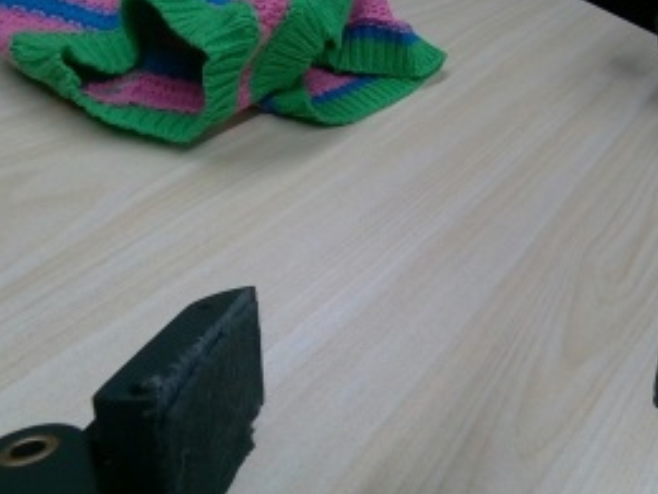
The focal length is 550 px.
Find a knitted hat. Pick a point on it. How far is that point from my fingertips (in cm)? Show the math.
Where the fingertips would meet: pixel (459, 323), depth ≈ 11.4 cm
Knitted hat: pixel (165, 51), depth ≈ 23.6 cm
Forward = object depth - fingertip depth = 23.6 - 11.4 = 12.2 cm
Right of the fingertips ≈ -11.7 cm
Down from the fingertips ≈ -10.9 cm
Total distance = sqrt(forward^2 + right^2 + down^2) = sqrt(12.2^2 + (-11.7)^2 + (-10.9)^2) = 20.1 cm
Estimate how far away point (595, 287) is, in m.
0.223
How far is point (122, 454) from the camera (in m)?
0.065
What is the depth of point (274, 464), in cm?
14.7
